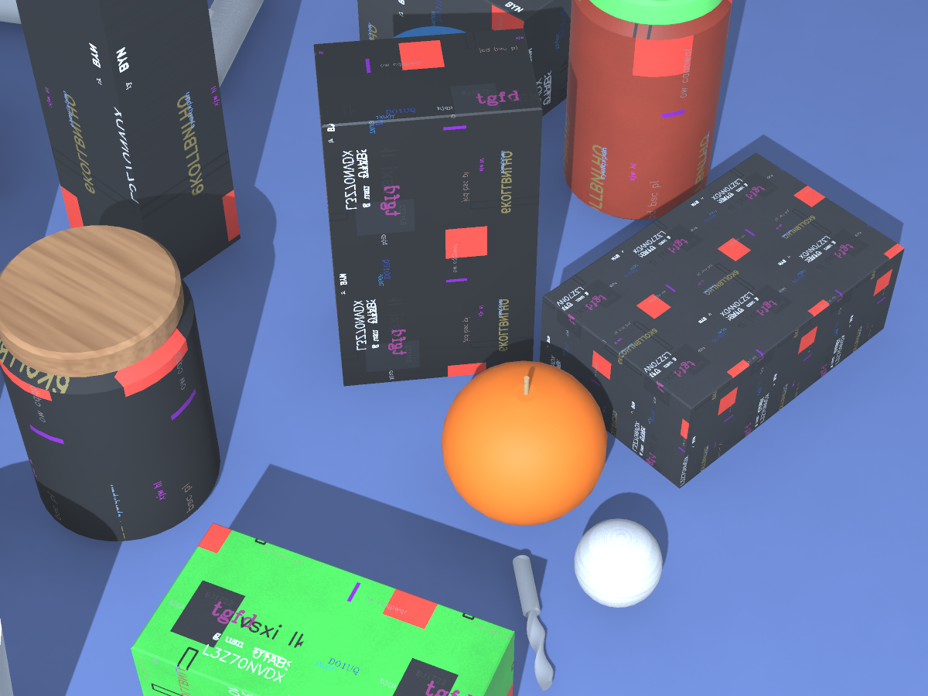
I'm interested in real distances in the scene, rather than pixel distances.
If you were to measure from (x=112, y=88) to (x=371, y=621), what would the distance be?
29.4 cm

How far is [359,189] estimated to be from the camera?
76.5 centimetres

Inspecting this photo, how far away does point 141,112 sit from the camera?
82.3cm

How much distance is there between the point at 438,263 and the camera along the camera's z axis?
80.5 cm

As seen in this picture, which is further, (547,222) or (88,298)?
(547,222)

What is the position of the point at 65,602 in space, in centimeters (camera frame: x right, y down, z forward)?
(-18.2, 11.7, 77.5)

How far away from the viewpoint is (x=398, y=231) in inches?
30.98

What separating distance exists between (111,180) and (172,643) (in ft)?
0.933

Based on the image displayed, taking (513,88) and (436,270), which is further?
(436,270)

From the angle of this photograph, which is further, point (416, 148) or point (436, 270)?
point (436, 270)

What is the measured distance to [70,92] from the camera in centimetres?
83.7

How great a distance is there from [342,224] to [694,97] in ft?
0.710

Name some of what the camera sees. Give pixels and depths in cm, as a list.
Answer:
- ball (618,563): 74.5 cm

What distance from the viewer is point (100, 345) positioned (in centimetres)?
70.5

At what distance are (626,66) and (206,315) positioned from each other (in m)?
0.254

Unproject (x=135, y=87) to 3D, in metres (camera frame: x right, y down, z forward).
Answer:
(-0.157, -0.125, 0.811)

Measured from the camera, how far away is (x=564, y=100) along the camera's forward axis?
1.015m

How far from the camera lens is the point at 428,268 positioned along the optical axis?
0.807 meters
